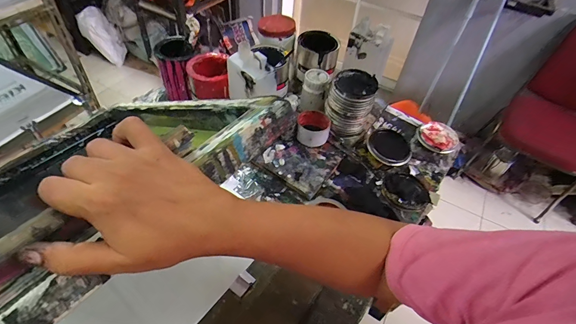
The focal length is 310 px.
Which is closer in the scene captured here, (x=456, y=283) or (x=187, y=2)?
(x=456, y=283)

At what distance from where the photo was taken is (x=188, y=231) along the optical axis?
0.840ft

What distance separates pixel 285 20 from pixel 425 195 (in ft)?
1.842

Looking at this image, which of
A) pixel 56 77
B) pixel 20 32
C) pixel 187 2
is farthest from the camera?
pixel 20 32

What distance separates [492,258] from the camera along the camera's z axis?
0.904ft

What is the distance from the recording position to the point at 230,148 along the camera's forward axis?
1.078 feet

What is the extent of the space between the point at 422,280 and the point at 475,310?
53mm

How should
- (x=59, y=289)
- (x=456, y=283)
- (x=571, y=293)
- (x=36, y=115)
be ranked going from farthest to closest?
(x=36, y=115), (x=456, y=283), (x=59, y=289), (x=571, y=293)

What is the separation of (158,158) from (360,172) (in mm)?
537

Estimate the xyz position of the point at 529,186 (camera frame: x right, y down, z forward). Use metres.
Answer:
(1.342, 0.134, 1.724)

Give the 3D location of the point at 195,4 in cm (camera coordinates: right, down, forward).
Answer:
(-51.2, -87.4, 173.0)

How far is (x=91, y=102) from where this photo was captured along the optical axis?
1.428m

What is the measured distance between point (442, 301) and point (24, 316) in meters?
0.339

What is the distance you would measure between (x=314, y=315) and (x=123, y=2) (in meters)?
2.471

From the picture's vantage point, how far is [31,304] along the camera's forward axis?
0.725 feet

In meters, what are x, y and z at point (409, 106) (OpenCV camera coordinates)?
(0.848, -0.388, 2.171)

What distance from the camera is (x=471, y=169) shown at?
1.748 m

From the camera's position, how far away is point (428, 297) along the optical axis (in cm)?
30.6

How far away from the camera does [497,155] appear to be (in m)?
1.774

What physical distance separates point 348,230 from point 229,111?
21.5 centimetres

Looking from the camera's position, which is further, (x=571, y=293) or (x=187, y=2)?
(x=187, y=2)

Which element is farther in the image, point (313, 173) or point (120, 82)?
point (120, 82)

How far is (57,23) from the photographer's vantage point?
1173mm
